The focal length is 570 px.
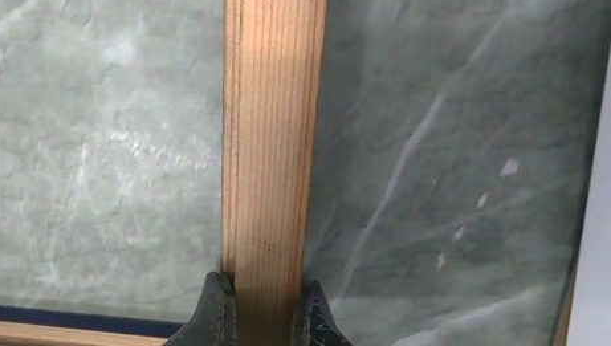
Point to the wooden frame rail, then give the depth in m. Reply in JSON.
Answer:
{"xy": [277, 100], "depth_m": 0.116}

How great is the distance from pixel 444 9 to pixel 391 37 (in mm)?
12

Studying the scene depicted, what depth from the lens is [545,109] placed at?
0.422 ft

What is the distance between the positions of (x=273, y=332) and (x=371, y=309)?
57 mm

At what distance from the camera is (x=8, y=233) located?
0.149 m

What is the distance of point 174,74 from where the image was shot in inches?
5.09

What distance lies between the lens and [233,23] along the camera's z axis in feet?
0.363

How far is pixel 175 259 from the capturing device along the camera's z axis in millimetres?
150

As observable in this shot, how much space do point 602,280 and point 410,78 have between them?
70mm

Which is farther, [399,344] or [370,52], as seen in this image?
[399,344]

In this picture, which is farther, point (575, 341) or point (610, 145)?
point (575, 341)

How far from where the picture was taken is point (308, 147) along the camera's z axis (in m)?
0.120

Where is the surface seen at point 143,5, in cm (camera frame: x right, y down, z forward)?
(-3.4, -3.5, 12.3)

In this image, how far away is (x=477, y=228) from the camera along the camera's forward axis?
14.2 centimetres

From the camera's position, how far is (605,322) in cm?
14.5

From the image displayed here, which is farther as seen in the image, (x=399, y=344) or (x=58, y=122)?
(x=399, y=344)

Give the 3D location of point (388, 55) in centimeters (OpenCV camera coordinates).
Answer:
(1.8, -2.5, 12.5)

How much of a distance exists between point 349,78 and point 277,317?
0.054m
